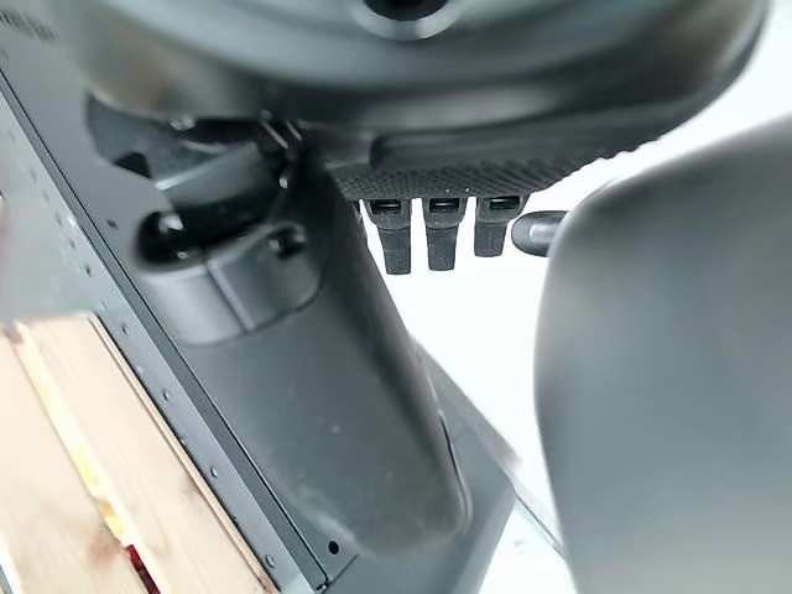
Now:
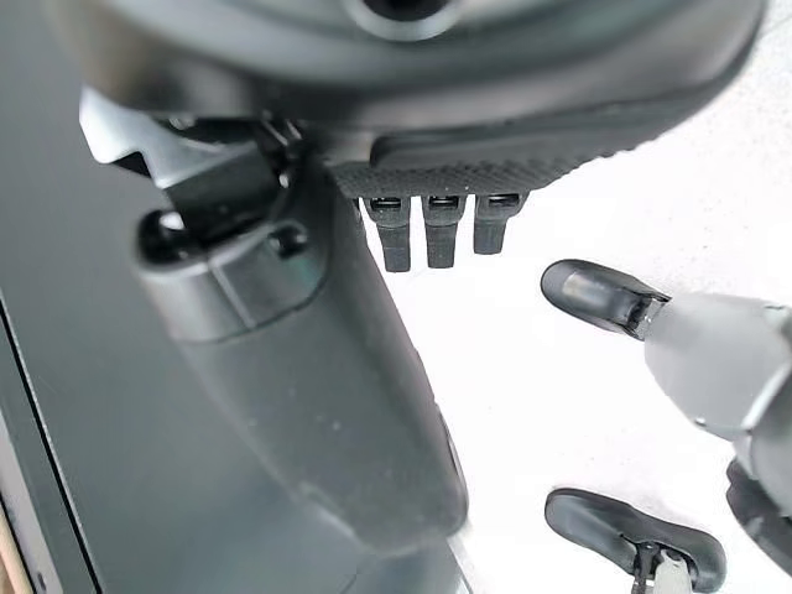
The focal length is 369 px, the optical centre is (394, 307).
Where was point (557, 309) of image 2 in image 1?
[534, 252]
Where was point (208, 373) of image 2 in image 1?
on the gripper
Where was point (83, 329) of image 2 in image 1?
hidden
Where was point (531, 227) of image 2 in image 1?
hidden
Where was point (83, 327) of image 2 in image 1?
hidden
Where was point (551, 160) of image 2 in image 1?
on the gripper
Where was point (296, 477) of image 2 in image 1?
on the gripper
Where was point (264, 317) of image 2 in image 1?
on the gripper
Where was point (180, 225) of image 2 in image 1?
on the gripper
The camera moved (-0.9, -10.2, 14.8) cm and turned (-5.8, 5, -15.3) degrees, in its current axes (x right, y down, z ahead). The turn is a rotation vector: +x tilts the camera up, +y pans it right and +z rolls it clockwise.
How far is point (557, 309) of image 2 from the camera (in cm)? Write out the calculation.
In image 1: (534, 252)
Lens distortion: small
Without the rotation = (534, 252) rotated by (5.8, -5, 15.3) degrees = (515, 250)
Parallax in y = 250 − 309 = -59 px
Pixels from centre = 250 − 307 = -57 px
Depth = (focal length × move down − pixels from centre × move ahead) / parallax = (369 × (-10.2) − (-57) × 14.8) / (-59) = (-3763.8 − (-843.6)) / (-59) = -2920.2 / (-59) = 49.5 cm
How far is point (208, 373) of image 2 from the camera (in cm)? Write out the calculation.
In image 1: it moves with the camera, so can't triangulate
Depth ≈ 6.0 cm
